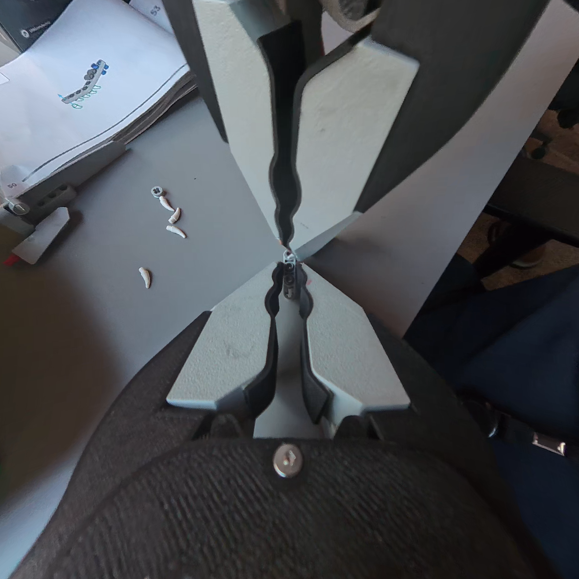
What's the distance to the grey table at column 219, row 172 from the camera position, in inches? Its depth is about 7.2in.
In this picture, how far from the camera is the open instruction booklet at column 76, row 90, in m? Close to 0.187m.
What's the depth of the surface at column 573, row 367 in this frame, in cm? Maybe 15.7cm.
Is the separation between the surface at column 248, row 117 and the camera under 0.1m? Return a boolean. true
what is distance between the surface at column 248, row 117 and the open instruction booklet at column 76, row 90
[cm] Best guess: 20.5cm.
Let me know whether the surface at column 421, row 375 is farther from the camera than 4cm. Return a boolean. true
